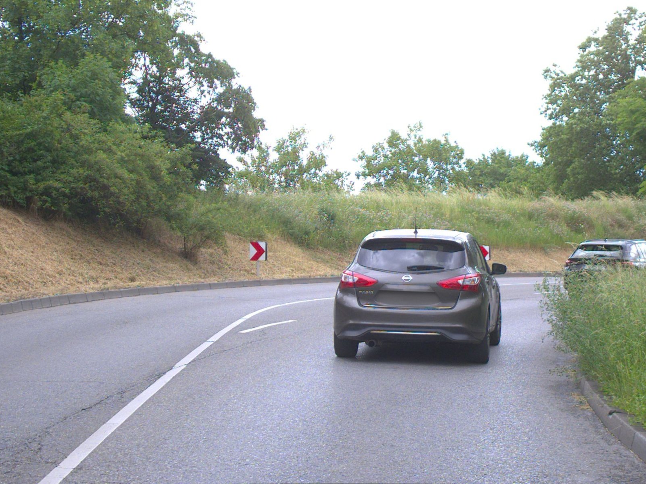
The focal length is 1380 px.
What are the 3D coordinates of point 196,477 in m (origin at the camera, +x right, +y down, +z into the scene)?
(-0.75, 1.39, 8.22)

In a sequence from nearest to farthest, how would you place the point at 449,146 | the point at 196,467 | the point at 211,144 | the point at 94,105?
the point at 196,467 → the point at 94,105 → the point at 211,144 → the point at 449,146

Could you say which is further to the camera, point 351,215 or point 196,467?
point 351,215

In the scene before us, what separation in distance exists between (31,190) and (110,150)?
235cm

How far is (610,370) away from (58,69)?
26.0m

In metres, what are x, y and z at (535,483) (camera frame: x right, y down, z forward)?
(1.31, 1.47, 8.47)

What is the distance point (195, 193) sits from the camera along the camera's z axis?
1602 inches

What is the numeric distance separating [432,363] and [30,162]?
62.1 ft

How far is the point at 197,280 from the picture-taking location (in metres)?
31.9

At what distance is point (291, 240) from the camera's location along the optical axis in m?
43.8

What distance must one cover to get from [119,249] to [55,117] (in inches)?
140

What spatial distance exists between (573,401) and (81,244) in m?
21.6

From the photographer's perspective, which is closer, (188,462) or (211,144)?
(188,462)

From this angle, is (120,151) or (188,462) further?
(120,151)

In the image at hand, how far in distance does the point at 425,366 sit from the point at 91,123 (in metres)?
18.5

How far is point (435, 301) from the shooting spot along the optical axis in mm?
14981

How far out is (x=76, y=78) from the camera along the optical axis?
35387mm

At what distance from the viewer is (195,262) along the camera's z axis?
36.5 meters

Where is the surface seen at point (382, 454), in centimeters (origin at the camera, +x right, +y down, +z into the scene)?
(40, 143, 933)

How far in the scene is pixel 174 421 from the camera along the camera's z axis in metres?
10.5

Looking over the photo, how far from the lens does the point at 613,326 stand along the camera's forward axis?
1241cm

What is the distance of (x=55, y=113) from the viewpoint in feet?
111

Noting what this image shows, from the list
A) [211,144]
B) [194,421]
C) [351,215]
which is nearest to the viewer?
[194,421]
